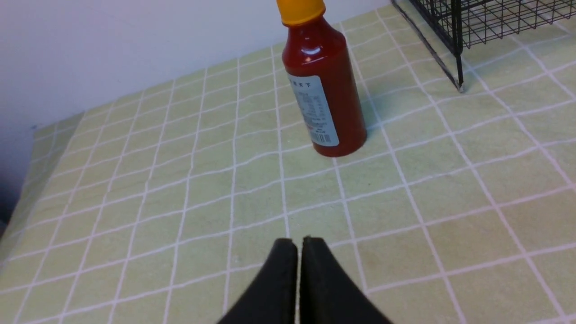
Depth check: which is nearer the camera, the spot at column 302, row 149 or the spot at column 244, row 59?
spot at column 302, row 149
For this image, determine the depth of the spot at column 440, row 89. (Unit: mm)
374
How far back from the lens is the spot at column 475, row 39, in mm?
413
